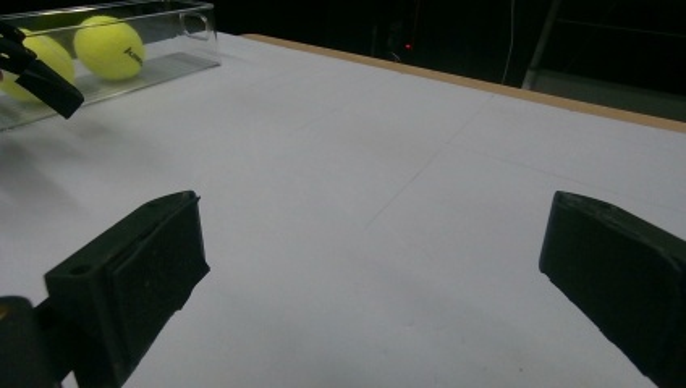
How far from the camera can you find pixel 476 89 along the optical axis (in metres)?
0.420

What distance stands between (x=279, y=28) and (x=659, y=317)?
145.3 centimetres

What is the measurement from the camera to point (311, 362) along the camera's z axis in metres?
0.147

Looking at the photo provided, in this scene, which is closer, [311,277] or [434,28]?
[311,277]

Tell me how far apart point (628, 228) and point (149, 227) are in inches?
3.71

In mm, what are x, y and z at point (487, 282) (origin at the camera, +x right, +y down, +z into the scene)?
(77, 47, 185)

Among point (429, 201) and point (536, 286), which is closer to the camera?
point (536, 286)

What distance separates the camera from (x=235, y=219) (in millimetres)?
220

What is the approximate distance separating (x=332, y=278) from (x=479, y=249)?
0.089m

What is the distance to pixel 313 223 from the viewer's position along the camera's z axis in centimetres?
21.8

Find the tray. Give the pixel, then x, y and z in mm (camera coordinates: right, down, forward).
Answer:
(194, 20), at (-174, -206, 414)

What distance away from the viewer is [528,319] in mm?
168

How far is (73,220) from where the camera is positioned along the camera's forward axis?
0.214m

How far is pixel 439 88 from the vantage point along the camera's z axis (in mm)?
423

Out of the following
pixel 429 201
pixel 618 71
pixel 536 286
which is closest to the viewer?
pixel 536 286

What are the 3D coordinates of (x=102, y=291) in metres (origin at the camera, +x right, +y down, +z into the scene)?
(-0.038, 0.016, 0.056)

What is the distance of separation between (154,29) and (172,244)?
39.5 centimetres

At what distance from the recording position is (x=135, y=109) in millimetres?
349
